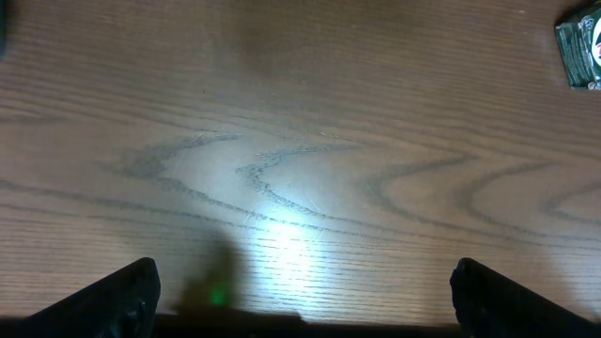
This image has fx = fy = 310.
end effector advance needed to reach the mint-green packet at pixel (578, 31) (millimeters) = 202
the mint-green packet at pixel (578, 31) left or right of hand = right
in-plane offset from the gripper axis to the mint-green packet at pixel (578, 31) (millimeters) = 226 right / 65 up
